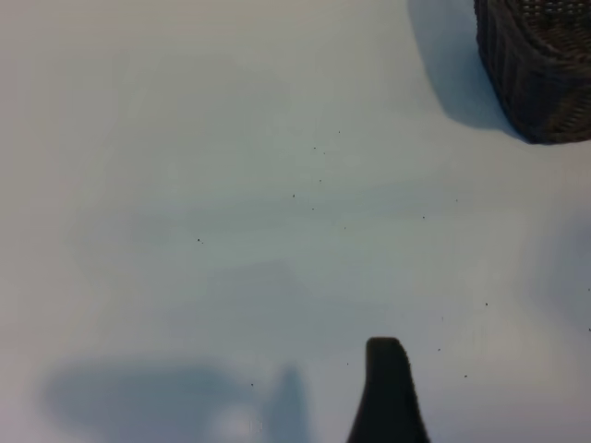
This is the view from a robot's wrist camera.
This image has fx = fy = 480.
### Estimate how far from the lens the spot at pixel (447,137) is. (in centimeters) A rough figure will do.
39 centimeters

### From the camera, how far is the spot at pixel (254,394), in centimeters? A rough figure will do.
28 centimeters

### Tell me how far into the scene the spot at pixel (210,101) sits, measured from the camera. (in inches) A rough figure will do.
16 inches

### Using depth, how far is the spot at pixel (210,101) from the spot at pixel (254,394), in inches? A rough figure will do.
9 inches

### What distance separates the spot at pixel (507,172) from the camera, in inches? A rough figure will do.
15 inches

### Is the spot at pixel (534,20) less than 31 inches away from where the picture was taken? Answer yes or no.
yes

